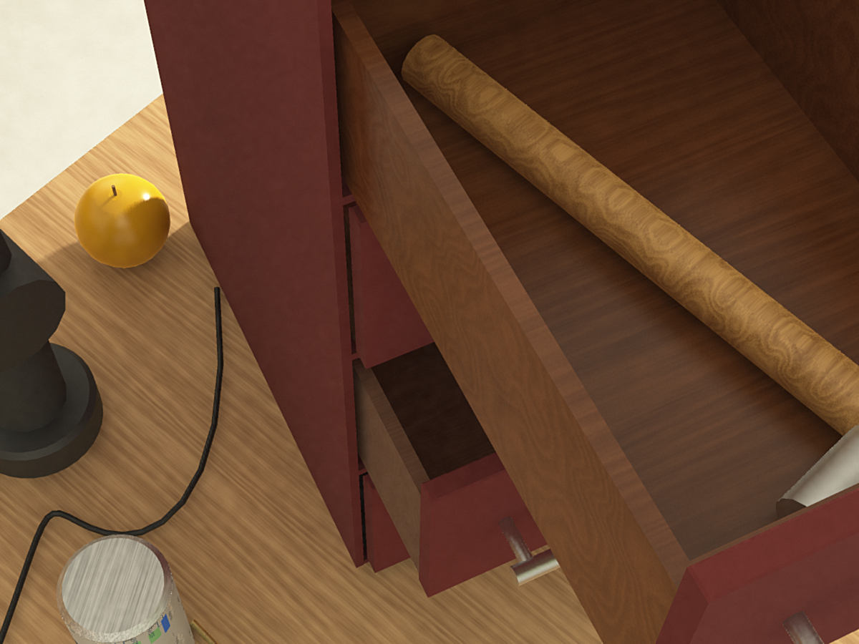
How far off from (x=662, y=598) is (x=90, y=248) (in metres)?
0.709

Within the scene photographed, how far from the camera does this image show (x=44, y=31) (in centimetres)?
243.6

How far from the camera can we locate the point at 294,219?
0.740 m

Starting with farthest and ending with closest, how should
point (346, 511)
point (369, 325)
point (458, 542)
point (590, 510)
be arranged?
1. point (346, 511)
2. point (458, 542)
3. point (369, 325)
4. point (590, 510)

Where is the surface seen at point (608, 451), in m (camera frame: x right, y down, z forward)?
(0.057, 0.041, 0.473)

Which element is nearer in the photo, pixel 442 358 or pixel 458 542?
pixel 458 542

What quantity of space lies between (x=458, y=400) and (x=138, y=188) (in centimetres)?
32.5

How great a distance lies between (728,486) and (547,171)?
0.152 m

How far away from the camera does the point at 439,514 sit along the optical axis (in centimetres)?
74.5

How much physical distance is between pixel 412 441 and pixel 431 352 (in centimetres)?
6.2

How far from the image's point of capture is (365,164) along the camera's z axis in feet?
2.002

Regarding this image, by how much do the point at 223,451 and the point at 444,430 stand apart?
21.5 centimetres

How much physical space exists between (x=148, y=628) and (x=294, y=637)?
0.472 ft

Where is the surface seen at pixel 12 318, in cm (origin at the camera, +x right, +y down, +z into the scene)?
(-24.6, -0.2, 88.2)

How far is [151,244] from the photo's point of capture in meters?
1.085

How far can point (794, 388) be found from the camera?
22.98 inches

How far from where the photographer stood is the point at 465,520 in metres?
0.768

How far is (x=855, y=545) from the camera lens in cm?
44.5

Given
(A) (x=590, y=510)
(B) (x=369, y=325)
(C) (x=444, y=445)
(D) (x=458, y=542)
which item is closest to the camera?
(A) (x=590, y=510)

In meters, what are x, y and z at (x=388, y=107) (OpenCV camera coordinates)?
(-0.015, -0.078, 0.547)

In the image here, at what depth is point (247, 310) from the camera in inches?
40.27

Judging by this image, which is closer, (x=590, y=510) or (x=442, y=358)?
(x=590, y=510)
